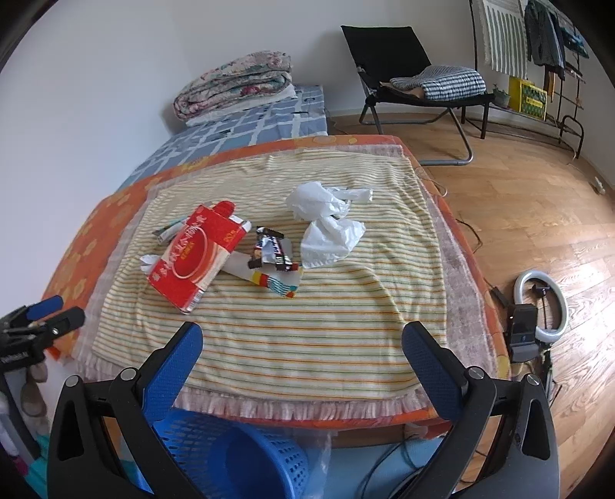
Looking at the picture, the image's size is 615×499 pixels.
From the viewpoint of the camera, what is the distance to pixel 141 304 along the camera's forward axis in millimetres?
296

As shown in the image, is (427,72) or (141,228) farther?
(427,72)

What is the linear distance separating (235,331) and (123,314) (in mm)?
217

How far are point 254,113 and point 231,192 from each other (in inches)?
34.09

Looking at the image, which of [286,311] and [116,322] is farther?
[116,322]

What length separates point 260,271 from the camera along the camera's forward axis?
0.28m

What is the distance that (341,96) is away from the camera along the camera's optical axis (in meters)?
1.50

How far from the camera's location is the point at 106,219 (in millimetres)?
586

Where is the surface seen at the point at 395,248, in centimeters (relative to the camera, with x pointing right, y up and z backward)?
(12.2, 0.8, -29.4)

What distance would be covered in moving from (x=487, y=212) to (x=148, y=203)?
3.789ft

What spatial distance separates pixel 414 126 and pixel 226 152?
1.35 metres

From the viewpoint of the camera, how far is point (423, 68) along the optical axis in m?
0.99

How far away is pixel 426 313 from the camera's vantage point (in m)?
0.23

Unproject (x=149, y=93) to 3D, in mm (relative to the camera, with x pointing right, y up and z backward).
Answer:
(-953, 1004, -976)

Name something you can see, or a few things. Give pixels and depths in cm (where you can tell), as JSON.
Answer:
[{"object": "ring light", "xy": [537, 306]}, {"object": "colourful carton", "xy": [278, 283], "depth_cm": 26.8}, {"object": "black folding chair", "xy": [388, 53]}, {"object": "striped cloth", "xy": [307, 330], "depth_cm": 24.3}, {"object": "blue perforated basket", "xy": [238, 453], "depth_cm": 35.8}, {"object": "red box", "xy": [195, 257], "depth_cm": 28.6}]

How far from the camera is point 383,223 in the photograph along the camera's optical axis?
0.32 m

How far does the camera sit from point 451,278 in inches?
9.88
